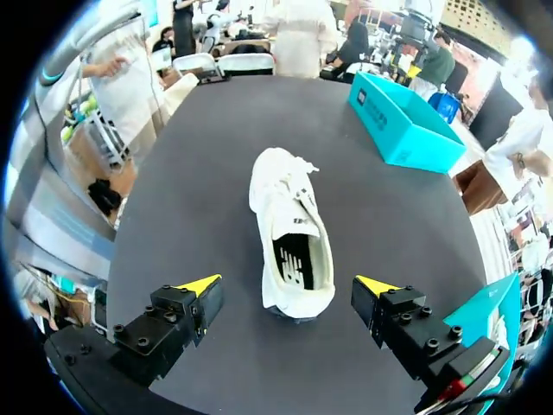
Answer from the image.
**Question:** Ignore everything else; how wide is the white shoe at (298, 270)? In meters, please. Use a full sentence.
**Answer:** In reality, the white shoe at (298, 270) is 0.073 meters wide.

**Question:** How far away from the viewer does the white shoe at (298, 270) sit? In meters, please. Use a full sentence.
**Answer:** The white shoe at (298, 270) appears at a camera distance of 0.236 meters.

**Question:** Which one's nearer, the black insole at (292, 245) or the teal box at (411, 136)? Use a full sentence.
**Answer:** Between the teal box at (411, 136) and the black insole at (292, 245), the nearer to the camera turns out to be the black insole.

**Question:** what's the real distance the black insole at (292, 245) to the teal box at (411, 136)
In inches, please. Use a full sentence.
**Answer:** In the real scene, the black insole at (292, 245) and the teal box at (411, 136) are separated by 14.6 inches, point to point.

